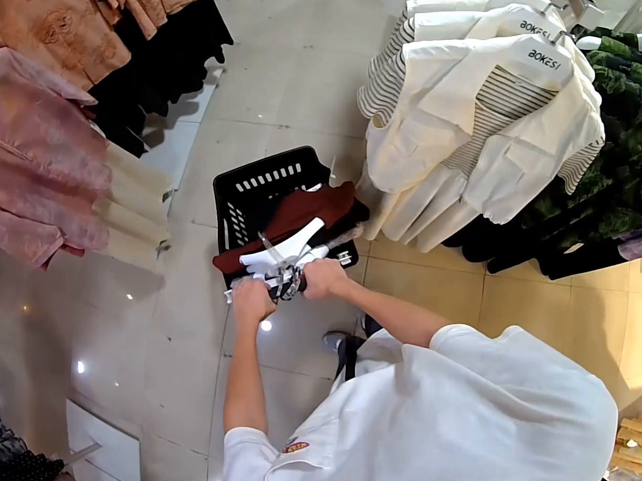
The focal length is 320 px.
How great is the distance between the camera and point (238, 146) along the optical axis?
1600 millimetres

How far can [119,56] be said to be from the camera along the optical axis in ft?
2.796

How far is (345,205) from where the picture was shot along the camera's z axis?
2.459 ft

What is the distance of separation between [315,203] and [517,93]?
536mm

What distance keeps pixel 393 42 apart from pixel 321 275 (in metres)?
0.441

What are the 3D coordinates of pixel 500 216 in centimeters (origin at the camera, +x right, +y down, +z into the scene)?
(41.9, -5.0, 66.9)

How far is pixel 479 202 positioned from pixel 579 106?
1.280 feet

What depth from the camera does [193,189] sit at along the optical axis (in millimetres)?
1559

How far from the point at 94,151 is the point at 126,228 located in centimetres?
41.6

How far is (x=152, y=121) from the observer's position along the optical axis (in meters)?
1.602

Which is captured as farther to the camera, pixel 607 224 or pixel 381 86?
pixel 607 224

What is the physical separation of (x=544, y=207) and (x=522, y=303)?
3.057 feet

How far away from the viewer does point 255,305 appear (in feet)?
1.997

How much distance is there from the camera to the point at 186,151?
1.593 metres

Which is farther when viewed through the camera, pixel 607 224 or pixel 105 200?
pixel 105 200

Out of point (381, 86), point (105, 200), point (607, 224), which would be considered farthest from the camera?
point (105, 200)

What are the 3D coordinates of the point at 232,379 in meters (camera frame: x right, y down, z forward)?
(-0.142, 0.223, 0.467)

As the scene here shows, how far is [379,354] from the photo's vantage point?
1.869ft

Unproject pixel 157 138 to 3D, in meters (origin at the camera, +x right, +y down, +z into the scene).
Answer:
(-0.927, -0.557, 1.582)

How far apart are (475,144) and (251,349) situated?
0.559m

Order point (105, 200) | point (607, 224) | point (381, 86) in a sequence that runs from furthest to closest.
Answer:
point (105, 200), point (607, 224), point (381, 86)

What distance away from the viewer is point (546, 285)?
1.426 m
